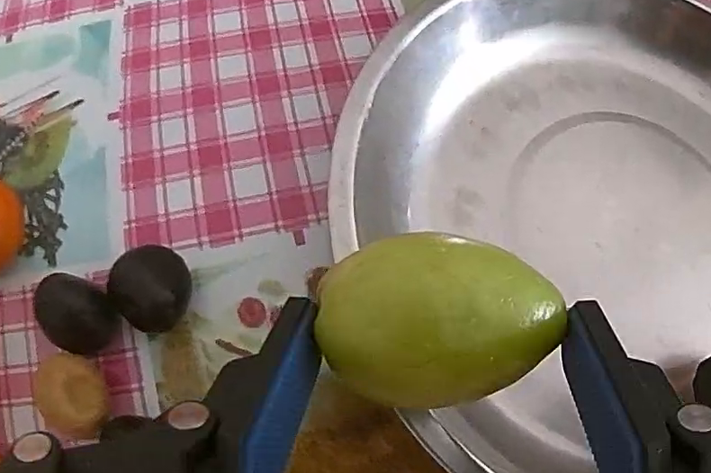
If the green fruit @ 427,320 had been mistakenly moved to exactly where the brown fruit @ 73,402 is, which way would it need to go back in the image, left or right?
right
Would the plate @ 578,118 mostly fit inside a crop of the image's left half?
no
